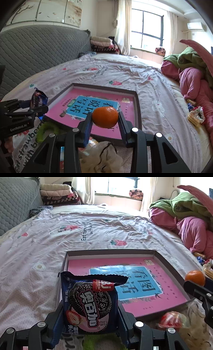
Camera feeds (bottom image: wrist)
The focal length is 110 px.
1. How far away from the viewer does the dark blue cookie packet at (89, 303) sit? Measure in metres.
0.093 metres.
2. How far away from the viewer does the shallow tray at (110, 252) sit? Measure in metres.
0.346 metres.
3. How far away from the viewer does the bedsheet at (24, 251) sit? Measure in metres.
0.324 metres.
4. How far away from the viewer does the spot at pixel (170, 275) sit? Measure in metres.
0.297 metres.
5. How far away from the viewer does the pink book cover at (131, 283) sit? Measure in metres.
0.263 metres.
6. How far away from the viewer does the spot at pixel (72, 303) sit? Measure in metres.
0.092 metres.
